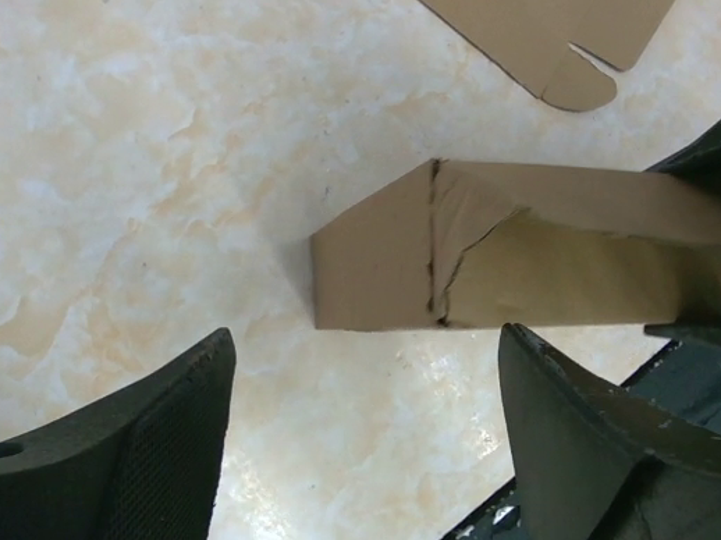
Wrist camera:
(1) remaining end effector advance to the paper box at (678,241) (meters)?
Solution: Approximately 0.045 meters.
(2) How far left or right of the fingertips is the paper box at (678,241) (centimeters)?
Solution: Should be 9.7 centimeters right.
